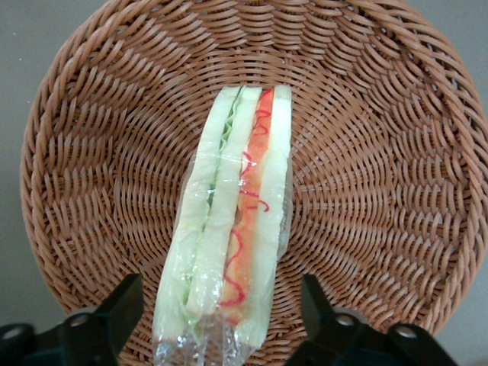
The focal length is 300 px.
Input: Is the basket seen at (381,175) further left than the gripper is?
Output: no
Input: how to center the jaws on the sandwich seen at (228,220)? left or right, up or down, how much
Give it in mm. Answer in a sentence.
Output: That's 4 millimetres right and 40 millimetres up.
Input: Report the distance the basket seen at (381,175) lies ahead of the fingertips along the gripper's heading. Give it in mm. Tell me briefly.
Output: Roughly 60 millimetres.
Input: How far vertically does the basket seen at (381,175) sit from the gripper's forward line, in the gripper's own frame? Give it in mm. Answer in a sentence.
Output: I'd say 51 millimetres up.
